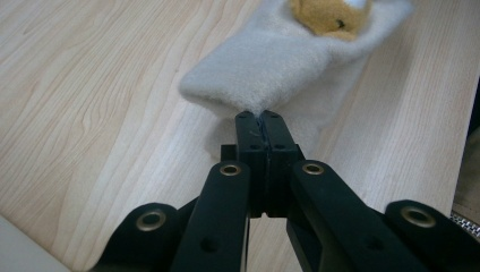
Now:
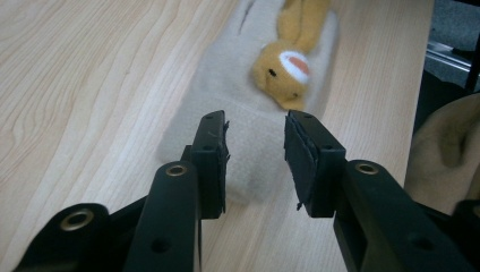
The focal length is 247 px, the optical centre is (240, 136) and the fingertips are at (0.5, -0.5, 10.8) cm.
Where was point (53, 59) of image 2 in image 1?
[114, 60]
